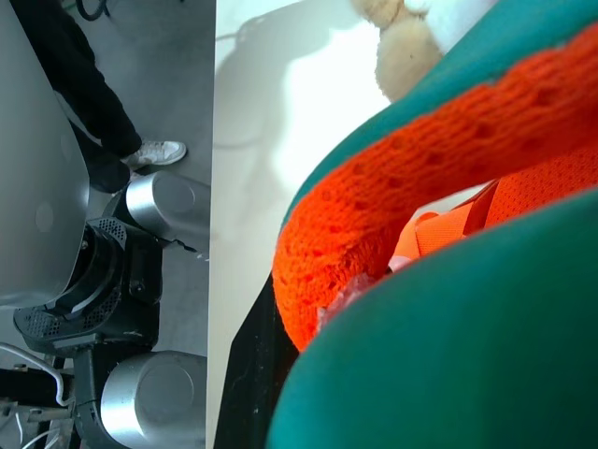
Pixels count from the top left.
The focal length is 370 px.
Seen from the camera, the spot at (321, 36) lies at a depth of 36.2 cm.
Of the spot at (281, 61) and the spot at (411, 181), the one nearer the lens is the spot at (411, 181).
The spot at (164, 383) has a depth from the camera of 32.8 cm.
For the spot at (217, 223) versus the spot at (424, 198), closer to the camera is the spot at (424, 198).
From the lens, the spot at (540, 132) is about 4.9 cm away.
A straight line from the spot at (217, 223) to the spot at (321, 36) would be 21.8 cm long.
As the crow flies, the spot at (411, 181) to the spot at (424, 198) is 0.4 cm.
